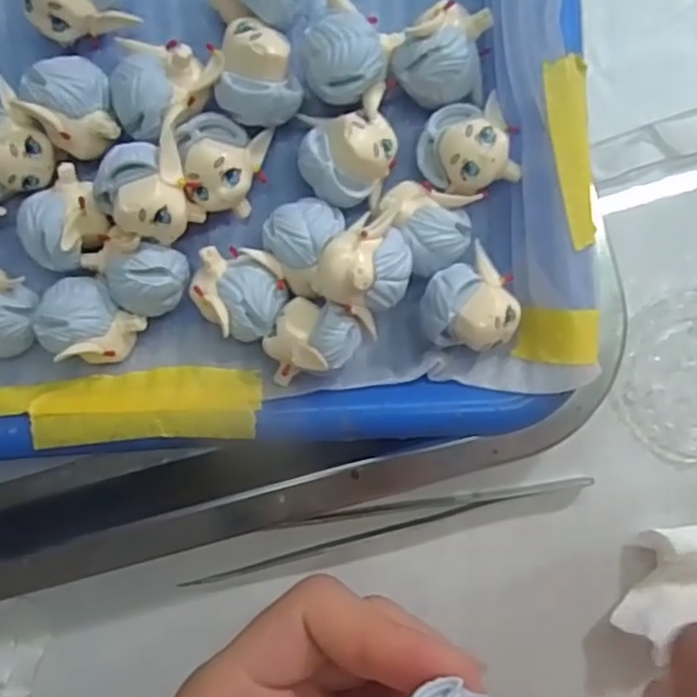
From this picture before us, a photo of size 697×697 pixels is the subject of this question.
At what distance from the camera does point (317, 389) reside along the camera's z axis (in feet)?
0.64

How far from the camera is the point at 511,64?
0.19 meters

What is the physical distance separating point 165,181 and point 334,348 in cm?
6.5

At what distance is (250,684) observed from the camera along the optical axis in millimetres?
158

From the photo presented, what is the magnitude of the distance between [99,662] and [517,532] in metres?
0.14

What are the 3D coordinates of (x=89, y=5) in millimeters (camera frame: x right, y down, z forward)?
(-73, -97, 191)

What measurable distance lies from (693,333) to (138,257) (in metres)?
0.18

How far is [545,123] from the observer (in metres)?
0.18

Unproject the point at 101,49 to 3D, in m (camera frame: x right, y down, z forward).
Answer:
(-0.075, -0.091, 0.205)

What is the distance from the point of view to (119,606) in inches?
8.61

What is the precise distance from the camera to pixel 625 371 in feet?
0.74

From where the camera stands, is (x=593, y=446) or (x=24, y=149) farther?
(x=593, y=446)

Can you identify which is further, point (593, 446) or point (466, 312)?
point (593, 446)

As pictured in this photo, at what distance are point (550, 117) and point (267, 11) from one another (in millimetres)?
83

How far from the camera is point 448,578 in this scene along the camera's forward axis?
224 millimetres

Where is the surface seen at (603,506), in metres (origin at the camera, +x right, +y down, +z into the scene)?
(0.085, 0.052, 0.225)

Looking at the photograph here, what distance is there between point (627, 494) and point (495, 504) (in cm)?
4.4

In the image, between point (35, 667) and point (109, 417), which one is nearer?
point (109, 417)

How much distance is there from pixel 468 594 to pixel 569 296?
105 millimetres

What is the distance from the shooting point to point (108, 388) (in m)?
0.20

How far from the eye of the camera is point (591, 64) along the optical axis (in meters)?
0.22
